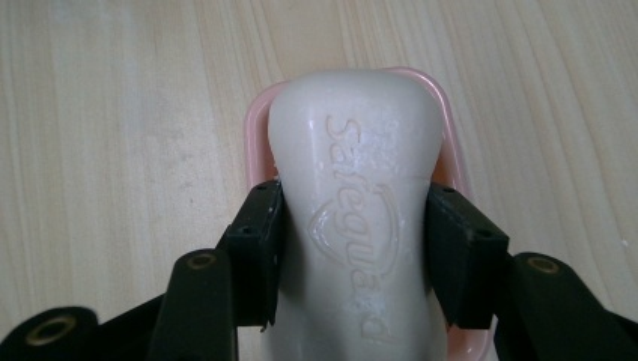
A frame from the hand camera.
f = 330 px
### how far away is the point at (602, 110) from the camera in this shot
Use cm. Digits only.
16.3

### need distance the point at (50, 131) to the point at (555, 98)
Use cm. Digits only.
26.4

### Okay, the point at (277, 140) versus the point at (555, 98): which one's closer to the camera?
point at (277, 140)

